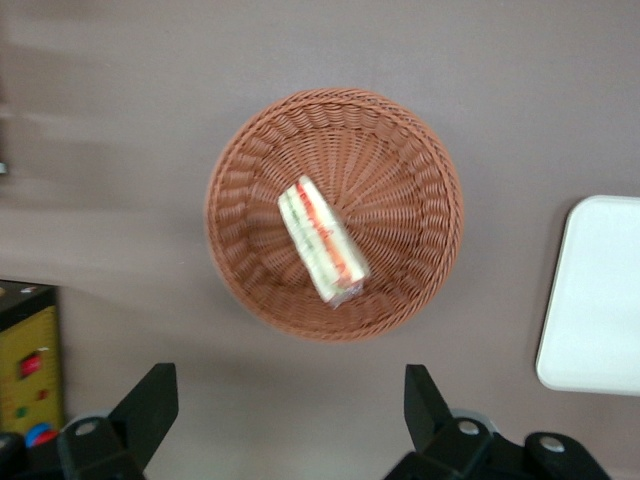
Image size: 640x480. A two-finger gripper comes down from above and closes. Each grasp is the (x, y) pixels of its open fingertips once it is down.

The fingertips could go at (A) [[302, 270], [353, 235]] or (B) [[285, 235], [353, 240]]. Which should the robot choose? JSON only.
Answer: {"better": "A", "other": "slips"}

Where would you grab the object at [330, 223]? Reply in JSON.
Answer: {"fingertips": [[292, 256], [347, 219]]}

